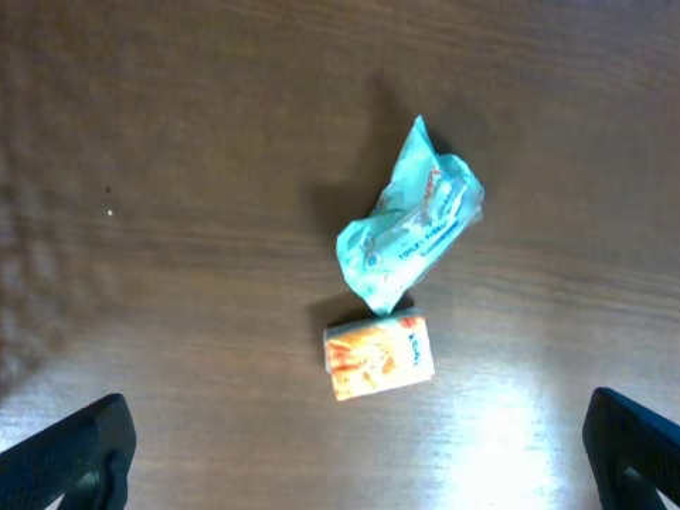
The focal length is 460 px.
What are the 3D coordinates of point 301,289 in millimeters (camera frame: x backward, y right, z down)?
(-342, -28, 26)

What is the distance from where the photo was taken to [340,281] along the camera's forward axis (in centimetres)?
34.2

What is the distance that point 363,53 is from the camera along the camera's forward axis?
30.4 cm

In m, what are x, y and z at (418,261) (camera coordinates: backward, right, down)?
(-0.296, 0.051, 0.004)

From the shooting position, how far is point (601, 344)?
37.1cm

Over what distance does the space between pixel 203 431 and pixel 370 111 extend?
27.4 cm

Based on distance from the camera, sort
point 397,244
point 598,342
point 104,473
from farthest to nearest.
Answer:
point 598,342, point 397,244, point 104,473

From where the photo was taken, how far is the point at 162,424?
36.1 centimetres

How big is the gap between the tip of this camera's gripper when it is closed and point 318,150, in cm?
24.7

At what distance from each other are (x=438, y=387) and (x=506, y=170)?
7.03 inches

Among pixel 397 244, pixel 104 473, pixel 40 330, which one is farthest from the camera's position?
pixel 40 330

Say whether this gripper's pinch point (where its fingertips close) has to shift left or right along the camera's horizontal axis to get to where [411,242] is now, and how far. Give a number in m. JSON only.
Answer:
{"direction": "right", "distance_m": 0.042}

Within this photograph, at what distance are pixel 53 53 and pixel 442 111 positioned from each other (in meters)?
0.252

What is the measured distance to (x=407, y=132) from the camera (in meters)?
0.319

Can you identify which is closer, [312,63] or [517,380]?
[312,63]

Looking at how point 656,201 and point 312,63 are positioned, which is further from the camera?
point 656,201

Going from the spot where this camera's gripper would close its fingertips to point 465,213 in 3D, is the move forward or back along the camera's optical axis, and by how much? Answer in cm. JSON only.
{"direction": "forward", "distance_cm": 19.6}

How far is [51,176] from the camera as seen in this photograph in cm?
31.1

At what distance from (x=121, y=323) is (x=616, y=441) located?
1.088ft

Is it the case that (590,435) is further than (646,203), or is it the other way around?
(646,203)

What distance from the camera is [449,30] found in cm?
30.4

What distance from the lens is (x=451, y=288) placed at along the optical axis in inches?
13.75

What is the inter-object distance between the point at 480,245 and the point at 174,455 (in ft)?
0.953

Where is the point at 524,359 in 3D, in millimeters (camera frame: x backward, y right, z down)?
(-369, 152, 85)

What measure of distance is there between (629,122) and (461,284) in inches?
6.76

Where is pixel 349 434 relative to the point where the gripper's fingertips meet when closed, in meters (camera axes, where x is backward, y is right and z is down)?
(-0.280, 0.004, 0.112)

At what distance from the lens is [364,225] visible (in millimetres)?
303
